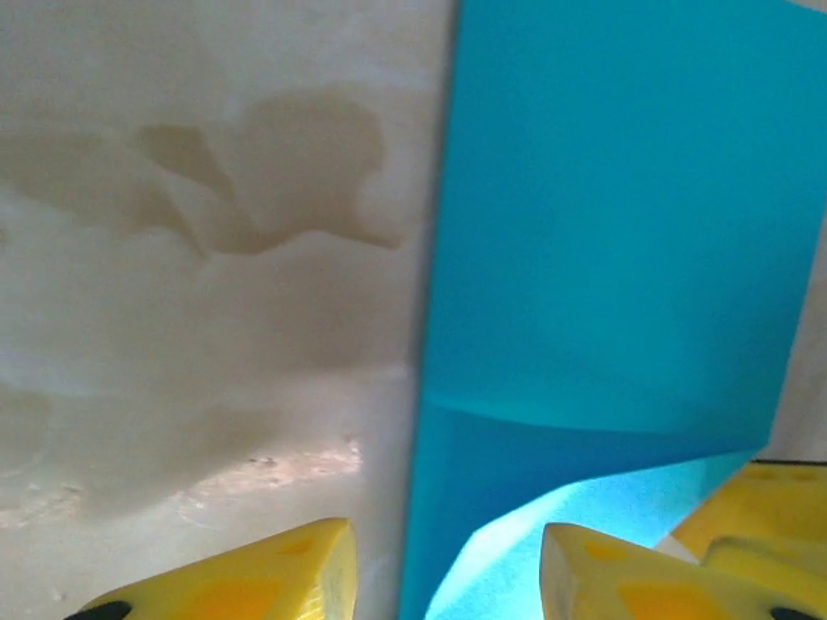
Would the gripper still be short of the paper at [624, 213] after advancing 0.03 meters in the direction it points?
yes
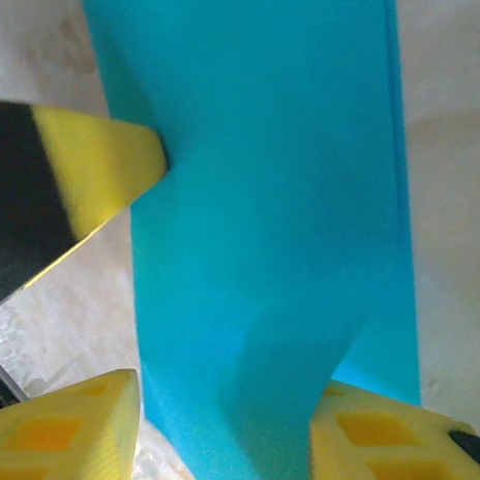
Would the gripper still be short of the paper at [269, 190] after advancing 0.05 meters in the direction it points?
no
